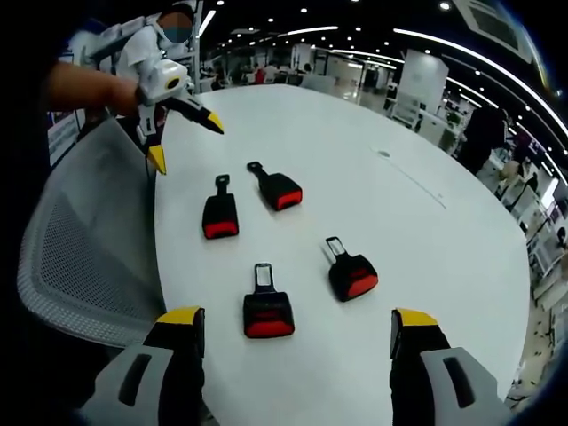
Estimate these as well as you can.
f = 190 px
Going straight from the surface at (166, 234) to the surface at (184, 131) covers 0.49 metres.
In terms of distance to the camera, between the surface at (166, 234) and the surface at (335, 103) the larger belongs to the surface at (335, 103).
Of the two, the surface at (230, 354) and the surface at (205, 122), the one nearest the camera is the surface at (230, 354).
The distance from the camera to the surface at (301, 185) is 0.36 metres.
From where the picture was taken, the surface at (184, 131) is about 0.55 metres away.
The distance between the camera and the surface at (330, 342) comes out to 0.18 metres.
